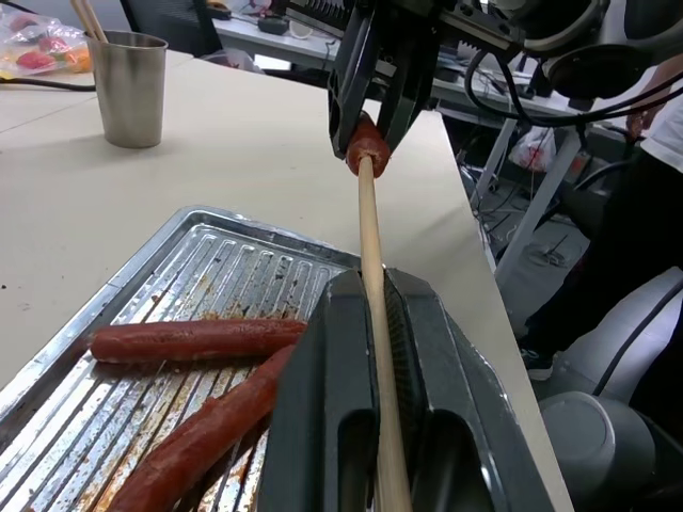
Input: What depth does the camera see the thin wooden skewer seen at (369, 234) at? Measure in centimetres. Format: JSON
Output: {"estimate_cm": 11.1}
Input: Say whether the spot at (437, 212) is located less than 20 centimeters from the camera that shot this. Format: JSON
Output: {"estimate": false}
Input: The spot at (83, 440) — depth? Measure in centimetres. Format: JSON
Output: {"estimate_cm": 15.6}
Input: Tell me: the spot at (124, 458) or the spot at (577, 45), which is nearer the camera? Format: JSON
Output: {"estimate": "spot at (124, 458)"}
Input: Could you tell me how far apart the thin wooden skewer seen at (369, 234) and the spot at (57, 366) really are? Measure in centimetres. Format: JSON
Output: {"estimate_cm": 15.0}
